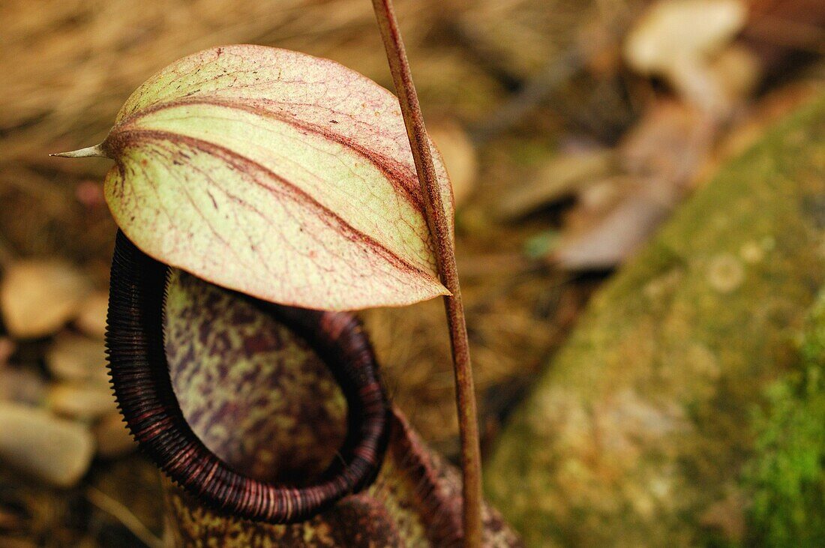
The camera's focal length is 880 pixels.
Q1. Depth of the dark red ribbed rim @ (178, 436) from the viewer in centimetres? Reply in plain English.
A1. The dark red ribbed rim @ (178, 436) sits about 18.6 centimeters away.

